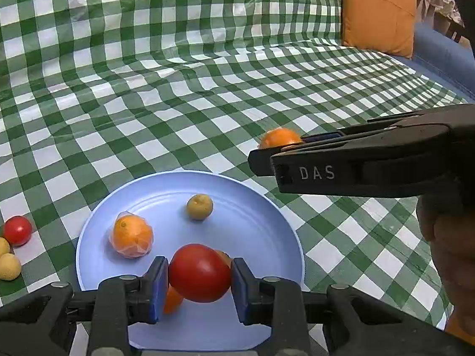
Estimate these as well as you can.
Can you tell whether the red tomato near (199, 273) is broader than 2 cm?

Yes.

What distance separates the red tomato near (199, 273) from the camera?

Approx. 14.0 cm.

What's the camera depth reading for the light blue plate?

Approx. 31.8 cm.

